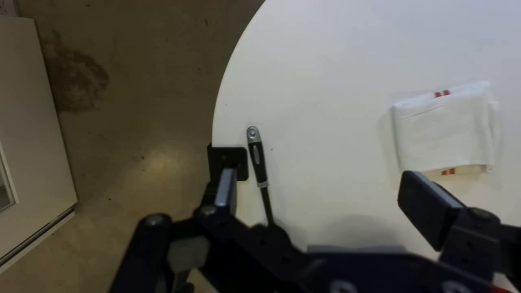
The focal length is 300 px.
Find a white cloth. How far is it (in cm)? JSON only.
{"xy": [445, 124], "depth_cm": 56.7}
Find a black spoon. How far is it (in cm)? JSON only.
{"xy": [252, 132], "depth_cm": 61.2}
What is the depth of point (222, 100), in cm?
60.1
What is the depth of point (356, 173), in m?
0.62
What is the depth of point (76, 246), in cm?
167.1
